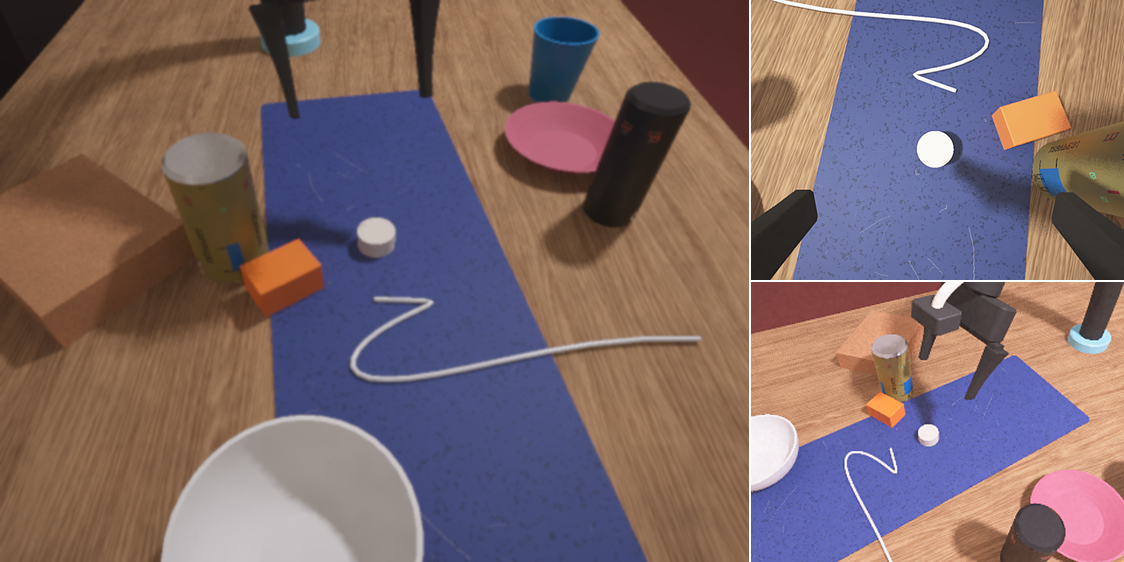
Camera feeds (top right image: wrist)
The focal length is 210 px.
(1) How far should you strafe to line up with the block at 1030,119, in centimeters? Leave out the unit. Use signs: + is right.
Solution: 9.1
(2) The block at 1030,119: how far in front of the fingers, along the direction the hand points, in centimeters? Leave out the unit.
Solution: 11.5
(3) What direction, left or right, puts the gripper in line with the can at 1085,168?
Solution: right
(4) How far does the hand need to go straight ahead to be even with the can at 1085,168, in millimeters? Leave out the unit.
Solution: 48
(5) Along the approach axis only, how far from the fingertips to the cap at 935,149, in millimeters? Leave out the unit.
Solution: 114
